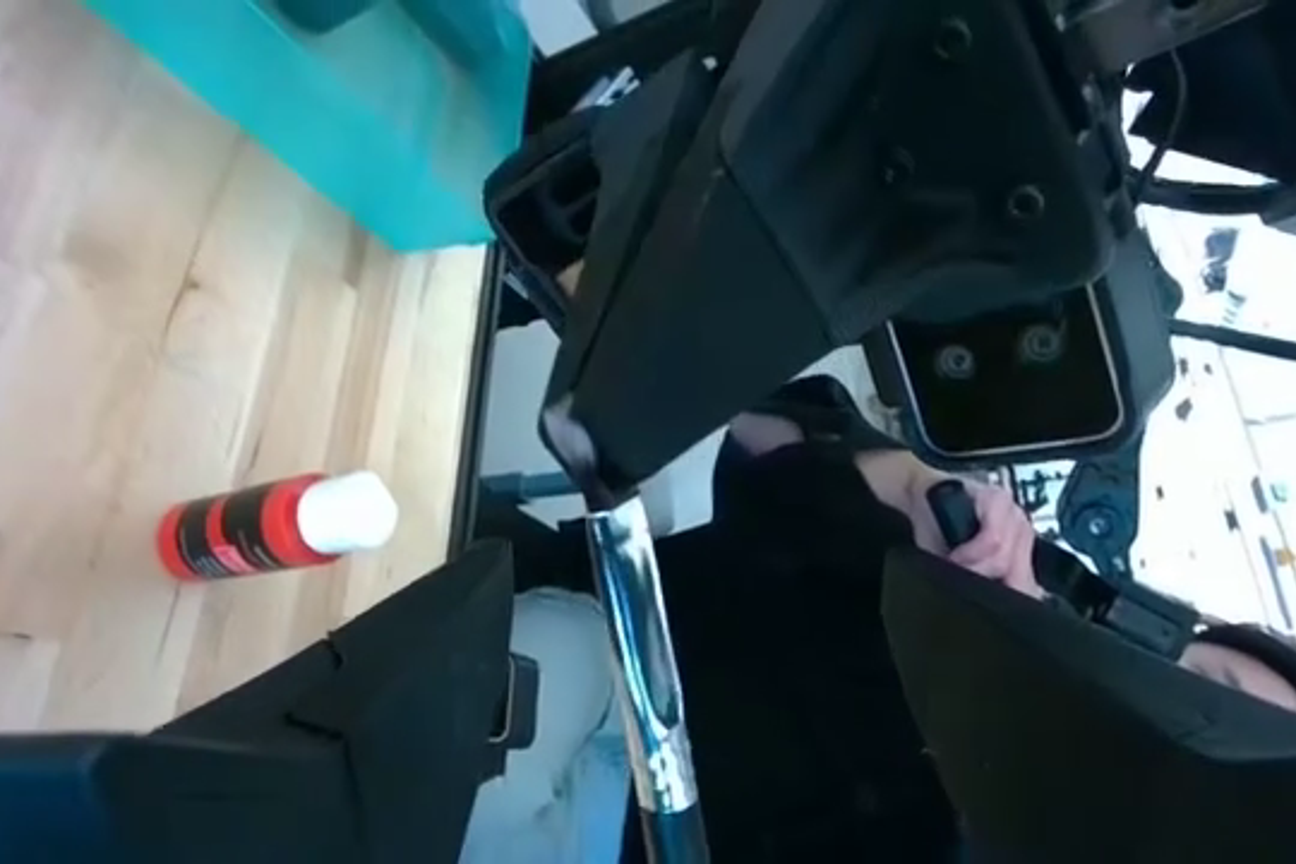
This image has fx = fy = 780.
**Determine the physical width of the white cap. Use mm.**
32 mm

**Please identify which of the white cap and the bright metal ferrule is nearest the camera.**
The bright metal ferrule

